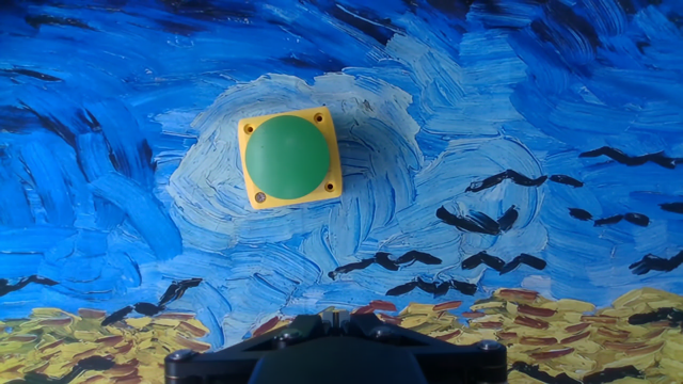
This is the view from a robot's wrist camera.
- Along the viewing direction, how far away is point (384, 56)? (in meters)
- It's roughly 0.428 meters from the lens.
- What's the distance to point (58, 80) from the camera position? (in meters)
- It's roughly 0.425 meters from the lens.
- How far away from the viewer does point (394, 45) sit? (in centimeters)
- Somewhere near 42.9 centimeters.
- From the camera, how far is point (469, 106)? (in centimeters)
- I'd say 42.9 centimeters.
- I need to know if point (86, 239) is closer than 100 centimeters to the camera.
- yes
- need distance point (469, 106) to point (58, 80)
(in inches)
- About 14.3 inches apart.
